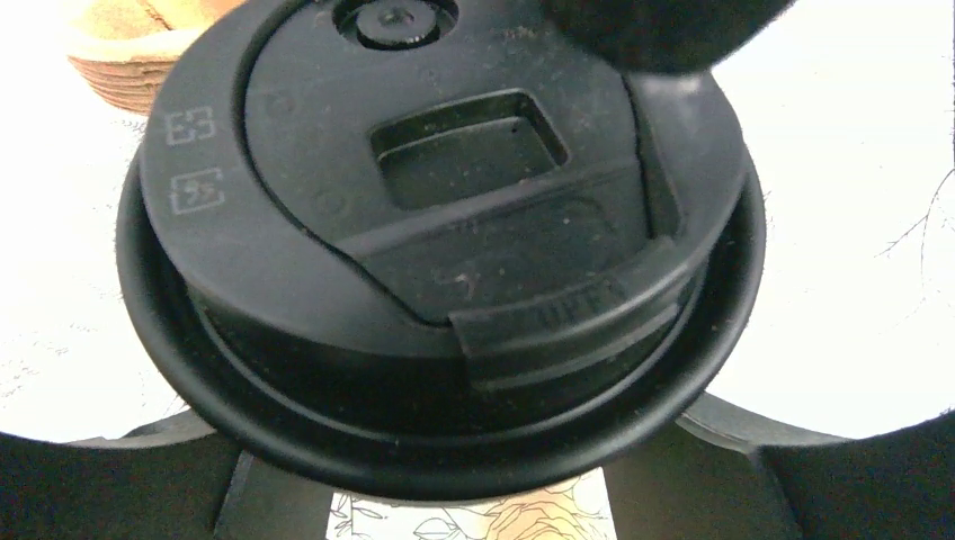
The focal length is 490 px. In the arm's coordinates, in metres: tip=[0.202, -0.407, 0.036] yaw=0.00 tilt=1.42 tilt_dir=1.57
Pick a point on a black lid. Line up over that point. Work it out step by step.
Black lid: pixel (439, 199)
Going straight down, the gripper lands at: (472, 336)
Gap right in the image ≈ -0.001 m
Gap up in the image ≈ -0.023 m, after correcting for the viewing angle (in raw pixels, the point is above the landing spot)
Image right, in the arm's axes = (cos(yaw), sin(yaw)) = (cos(0.00), sin(0.00)) = (1.000, 0.000)
Image up, in the arm's axes = (-sin(yaw), cos(yaw)) = (0.000, 1.000)
Move = gap right · image right + gap up · image up = -0.001 · (1.000, 0.000) + (-0.023) · (0.000, 1.000) = (-0.001, -0.023) m
New position = tip + move = (0.202, -0.407) + (-0.001, -0.023) = (0.201, -0.430) m
Distance to move = √((-0.001)² + (-0.023)²) = 0.023 m
Already lined up (within 0.02 m)? 0.023 ≥ 0.02, so no
